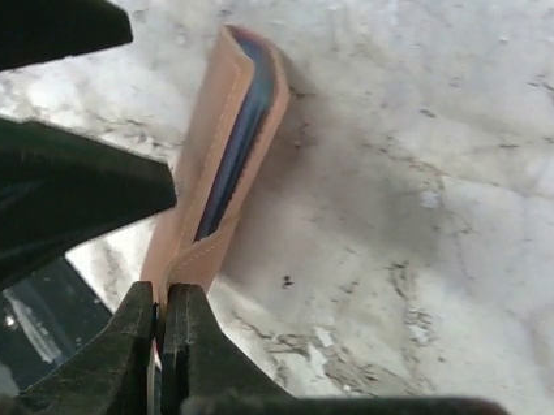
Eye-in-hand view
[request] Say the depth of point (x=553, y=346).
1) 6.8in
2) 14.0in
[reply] 1)
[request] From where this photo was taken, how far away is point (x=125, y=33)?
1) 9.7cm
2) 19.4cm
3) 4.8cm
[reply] 2)
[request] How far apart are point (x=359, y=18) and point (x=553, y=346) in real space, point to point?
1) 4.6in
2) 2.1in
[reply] 1)
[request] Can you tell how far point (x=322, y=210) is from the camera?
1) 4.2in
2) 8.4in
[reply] 2)
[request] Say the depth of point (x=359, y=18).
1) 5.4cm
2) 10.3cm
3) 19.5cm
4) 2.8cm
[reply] 3)
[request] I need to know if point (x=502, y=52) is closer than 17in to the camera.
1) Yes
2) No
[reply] 1)
